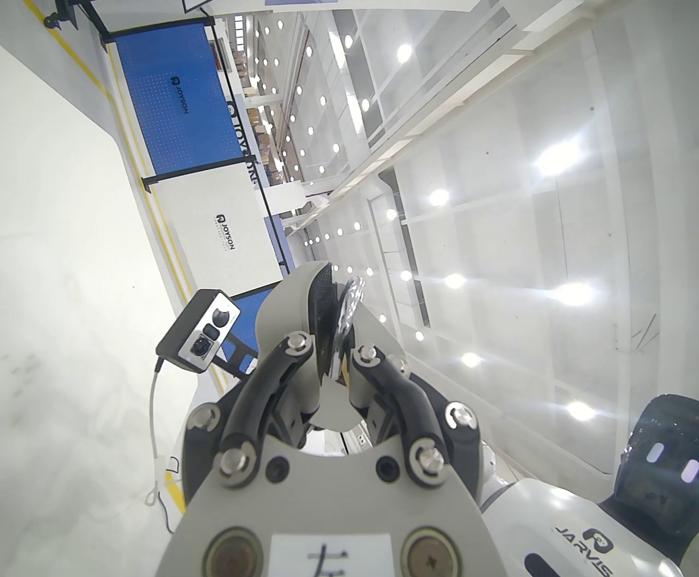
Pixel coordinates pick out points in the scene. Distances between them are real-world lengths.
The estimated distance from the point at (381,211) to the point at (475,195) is 4.30 m.
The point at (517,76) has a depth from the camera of 4.43 m.
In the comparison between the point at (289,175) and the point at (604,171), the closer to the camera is the point at (604,171).
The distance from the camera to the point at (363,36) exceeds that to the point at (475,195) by 1.03 m.
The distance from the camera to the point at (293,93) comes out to 11.52 m.
